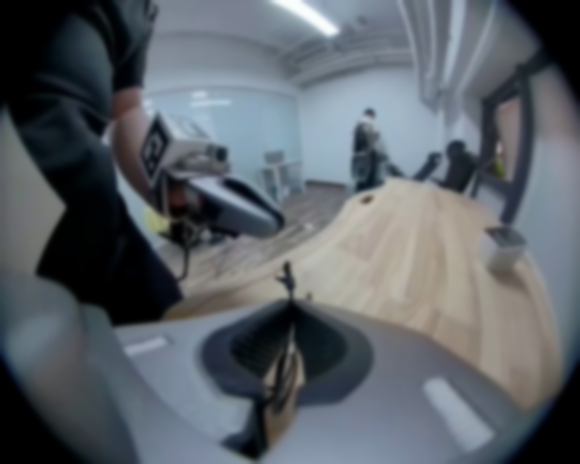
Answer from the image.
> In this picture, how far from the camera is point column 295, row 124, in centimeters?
about 309 centimetres
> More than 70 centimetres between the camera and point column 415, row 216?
nope
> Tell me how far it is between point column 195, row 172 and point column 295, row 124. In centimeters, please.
about 407 centimetres
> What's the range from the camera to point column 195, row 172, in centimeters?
about 12 centimetres
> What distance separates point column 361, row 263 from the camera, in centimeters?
about 24 centimetres
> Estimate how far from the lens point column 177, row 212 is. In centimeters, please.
about 13 centimetres
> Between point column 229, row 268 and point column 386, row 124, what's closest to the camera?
point column 229, row 268
